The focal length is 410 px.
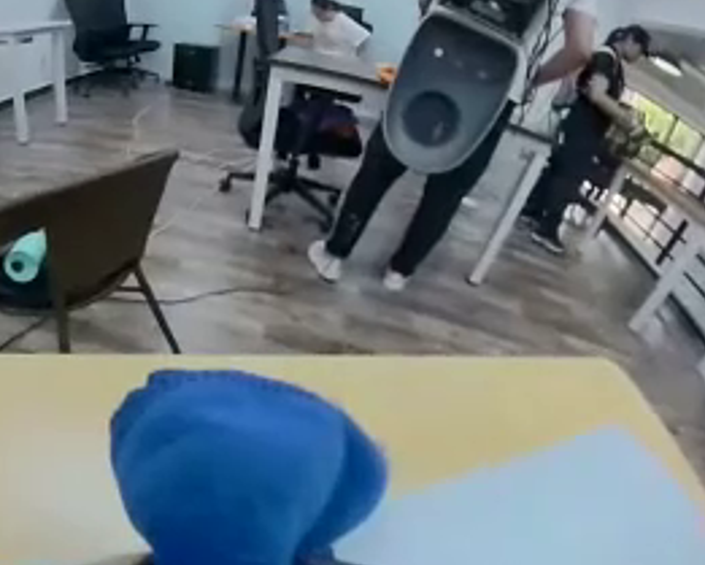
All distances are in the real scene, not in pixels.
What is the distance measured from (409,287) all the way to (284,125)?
3.074ft

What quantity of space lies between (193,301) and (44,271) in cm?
75.3

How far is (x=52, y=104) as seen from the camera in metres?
2.914

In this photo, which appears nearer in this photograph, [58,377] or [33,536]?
[33,536]

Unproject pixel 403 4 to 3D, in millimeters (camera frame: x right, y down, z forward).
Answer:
(639, -2824, 3967)

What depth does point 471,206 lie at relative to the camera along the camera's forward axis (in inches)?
125.32

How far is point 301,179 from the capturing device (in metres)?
2.253

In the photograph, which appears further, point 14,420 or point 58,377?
point 58,377

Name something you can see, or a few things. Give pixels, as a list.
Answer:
- blue cloth (239, 455)

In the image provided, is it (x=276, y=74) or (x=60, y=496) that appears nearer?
(x=60, y=496)

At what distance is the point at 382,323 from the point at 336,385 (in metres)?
1.375

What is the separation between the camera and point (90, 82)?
370.2cm

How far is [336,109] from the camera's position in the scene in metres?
1.876

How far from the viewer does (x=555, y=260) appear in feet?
9.365

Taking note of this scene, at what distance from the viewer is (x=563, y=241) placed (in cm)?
329.4

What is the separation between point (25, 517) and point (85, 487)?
0.034 meters

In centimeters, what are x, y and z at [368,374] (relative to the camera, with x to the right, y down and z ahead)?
(1.3, 6.5, 28.9)

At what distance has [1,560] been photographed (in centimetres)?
11.2
